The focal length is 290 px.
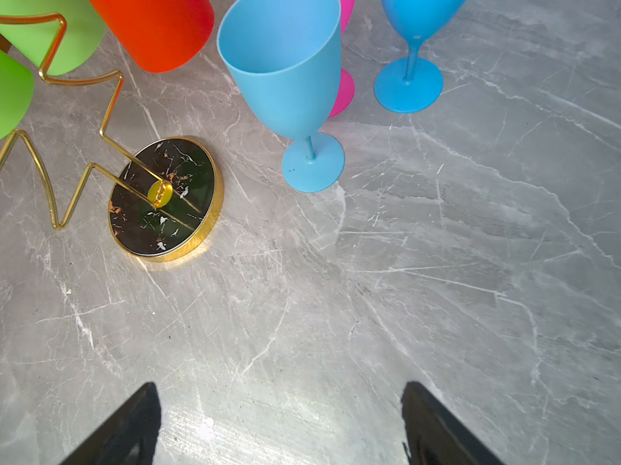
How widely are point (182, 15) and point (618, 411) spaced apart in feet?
1.42

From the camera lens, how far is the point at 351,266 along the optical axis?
302mm

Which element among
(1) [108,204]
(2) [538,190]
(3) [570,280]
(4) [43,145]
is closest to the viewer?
(3) [570,280]

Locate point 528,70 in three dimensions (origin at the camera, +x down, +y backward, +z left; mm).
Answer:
(-164, -337, -232)

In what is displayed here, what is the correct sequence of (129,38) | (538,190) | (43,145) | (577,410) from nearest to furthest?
(129,38) < (577,410) < (538,190) < (43,145)

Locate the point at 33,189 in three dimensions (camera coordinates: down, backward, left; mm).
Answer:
(-64, -411, 440)

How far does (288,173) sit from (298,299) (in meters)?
0.14

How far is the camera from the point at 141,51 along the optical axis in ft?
0.70

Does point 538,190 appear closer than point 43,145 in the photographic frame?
Yes

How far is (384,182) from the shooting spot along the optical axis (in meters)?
0.32

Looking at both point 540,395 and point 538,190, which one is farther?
point 538,190

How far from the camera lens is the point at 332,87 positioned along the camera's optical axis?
217mm

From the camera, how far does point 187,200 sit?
1.094ft

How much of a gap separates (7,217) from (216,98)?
376 mm

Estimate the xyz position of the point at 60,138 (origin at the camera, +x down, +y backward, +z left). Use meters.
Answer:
(-0.147, -0.434, 0.416)

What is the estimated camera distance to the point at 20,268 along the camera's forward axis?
1.216ft

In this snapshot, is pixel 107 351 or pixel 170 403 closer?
pixel 170 403

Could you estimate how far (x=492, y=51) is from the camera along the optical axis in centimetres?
35.1

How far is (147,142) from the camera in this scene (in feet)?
1.30

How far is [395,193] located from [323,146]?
0.323 ft

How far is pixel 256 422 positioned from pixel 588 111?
43.2cm

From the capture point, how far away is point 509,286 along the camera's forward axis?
10.93 inches

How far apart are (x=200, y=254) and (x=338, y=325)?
0.18m
